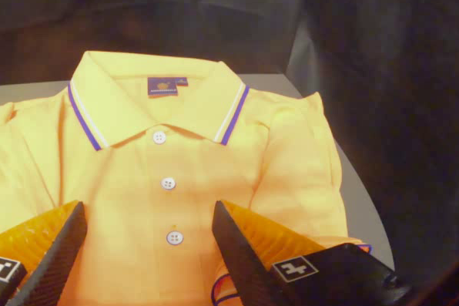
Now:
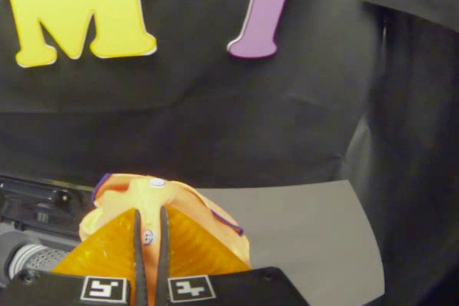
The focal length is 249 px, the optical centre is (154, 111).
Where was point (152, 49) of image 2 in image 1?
out of view
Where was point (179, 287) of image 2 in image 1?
on the gripper
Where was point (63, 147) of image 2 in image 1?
out of view
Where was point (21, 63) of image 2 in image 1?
out of view
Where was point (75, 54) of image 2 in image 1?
out of view
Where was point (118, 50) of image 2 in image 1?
out of view
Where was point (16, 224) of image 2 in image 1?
out of view
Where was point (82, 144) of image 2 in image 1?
out of view
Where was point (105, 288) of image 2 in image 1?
on the gripper
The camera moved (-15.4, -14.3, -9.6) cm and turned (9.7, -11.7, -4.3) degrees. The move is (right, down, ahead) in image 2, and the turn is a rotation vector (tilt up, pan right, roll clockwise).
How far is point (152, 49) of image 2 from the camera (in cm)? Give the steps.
Same point in image 1: out of view, so can't triangulate
Depth ≈ 54.0 cm
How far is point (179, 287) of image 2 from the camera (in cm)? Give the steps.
Same point in image 1: it moves with the camera, so can't triangulate
Depth ≈ 6.1 cm
